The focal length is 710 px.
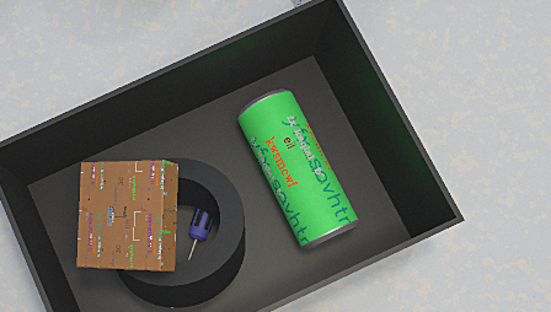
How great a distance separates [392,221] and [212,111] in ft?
0.624

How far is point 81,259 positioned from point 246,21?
29.2 cm

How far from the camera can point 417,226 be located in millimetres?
614

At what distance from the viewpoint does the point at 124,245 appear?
50.1 centimetres

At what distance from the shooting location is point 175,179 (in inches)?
20.40

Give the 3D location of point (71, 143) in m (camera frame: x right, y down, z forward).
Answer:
(-0.170, -0.011, 0.580)

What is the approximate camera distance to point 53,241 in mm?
614

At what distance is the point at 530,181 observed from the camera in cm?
66.7

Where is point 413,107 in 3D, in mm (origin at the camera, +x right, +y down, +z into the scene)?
(125, -44, 676)

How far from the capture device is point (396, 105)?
1.794 feet

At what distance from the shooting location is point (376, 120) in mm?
595

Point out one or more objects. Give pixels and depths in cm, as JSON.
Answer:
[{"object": "can", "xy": [297, 168], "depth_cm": 59.5}]

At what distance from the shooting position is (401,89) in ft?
2.229
